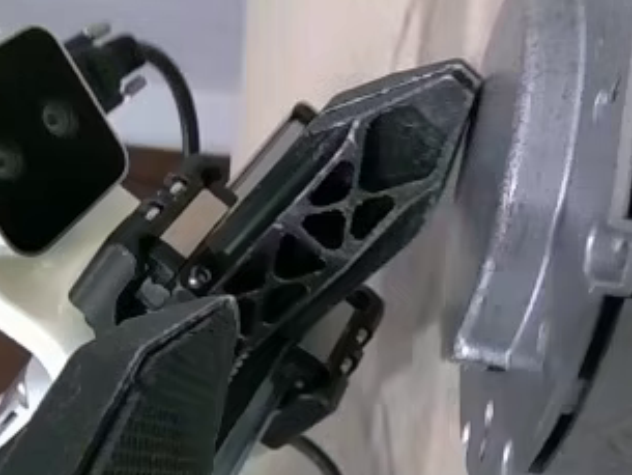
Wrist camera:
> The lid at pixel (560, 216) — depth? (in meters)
Estimated at 0.092m.
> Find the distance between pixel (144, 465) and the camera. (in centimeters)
Roughly 7.5cm from the viewpoint.
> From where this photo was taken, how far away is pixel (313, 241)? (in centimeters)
About 16.0cm from the camera.
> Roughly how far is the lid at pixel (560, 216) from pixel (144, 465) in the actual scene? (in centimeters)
Around 5.2cm.
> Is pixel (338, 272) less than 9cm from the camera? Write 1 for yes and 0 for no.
0
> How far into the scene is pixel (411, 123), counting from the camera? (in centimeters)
It's about 14.8cm away.
